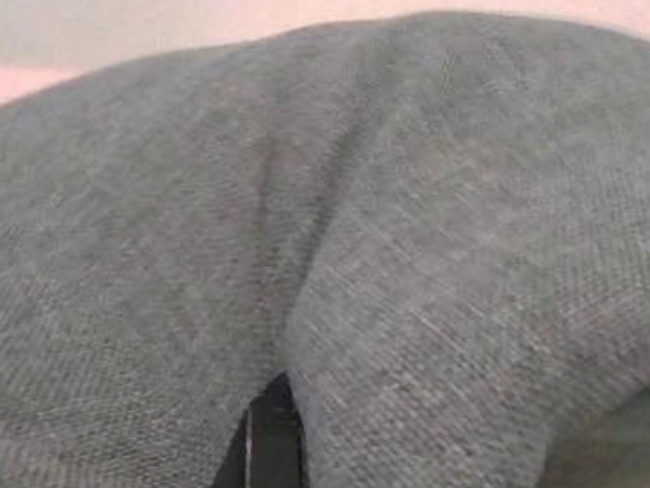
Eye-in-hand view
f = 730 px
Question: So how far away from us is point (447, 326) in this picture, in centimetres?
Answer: 7.2

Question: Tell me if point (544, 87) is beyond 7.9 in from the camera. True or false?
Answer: false

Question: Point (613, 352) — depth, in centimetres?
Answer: 7.3

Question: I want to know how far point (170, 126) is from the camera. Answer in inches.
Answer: 4.9

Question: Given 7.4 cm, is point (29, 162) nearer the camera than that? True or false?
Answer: false

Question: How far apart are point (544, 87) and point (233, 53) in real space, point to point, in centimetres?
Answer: 6.0

